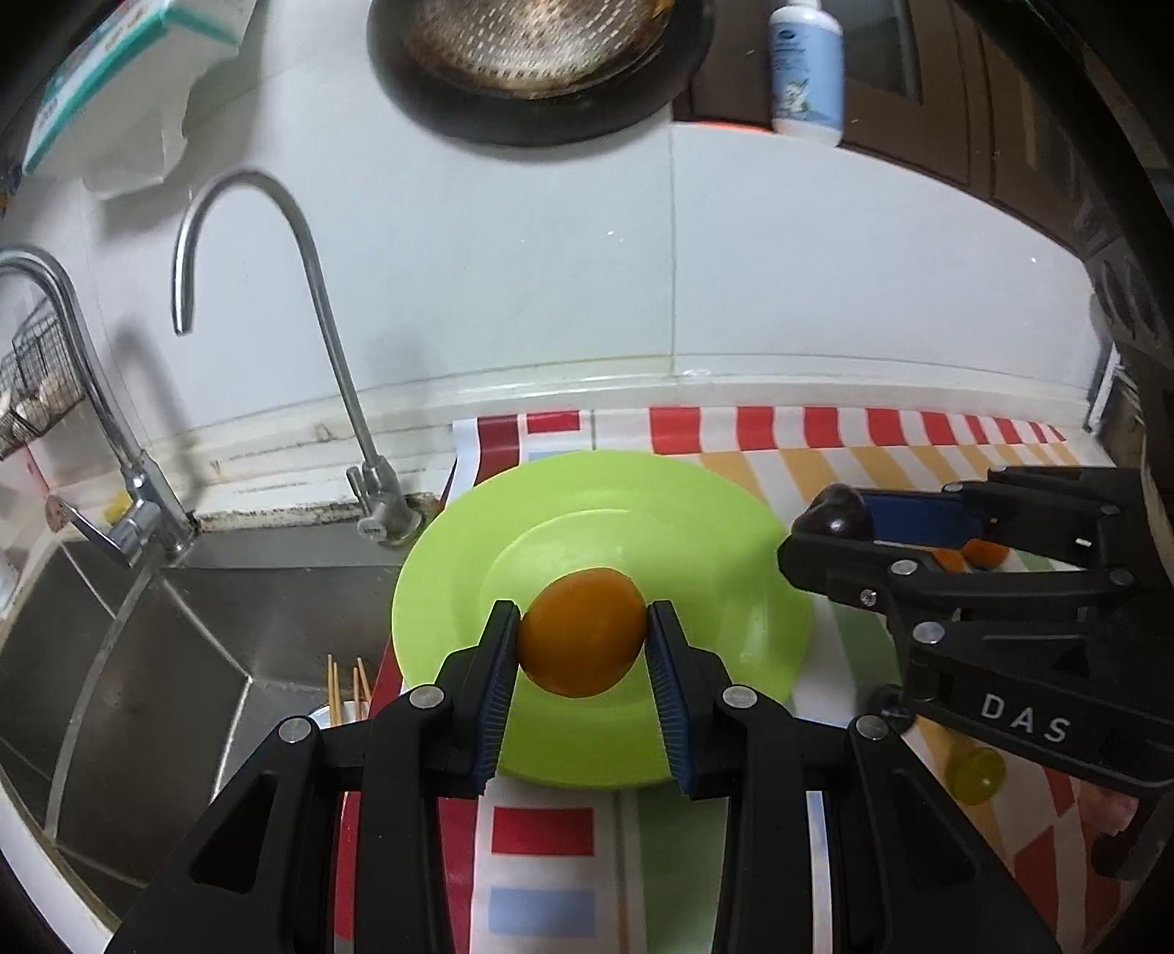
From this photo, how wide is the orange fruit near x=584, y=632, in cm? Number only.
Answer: 3.1
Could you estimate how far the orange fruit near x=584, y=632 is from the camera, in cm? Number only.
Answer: 10.5
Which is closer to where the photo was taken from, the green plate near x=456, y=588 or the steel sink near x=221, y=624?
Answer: green plate
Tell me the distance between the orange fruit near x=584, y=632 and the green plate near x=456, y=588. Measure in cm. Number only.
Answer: 14.9
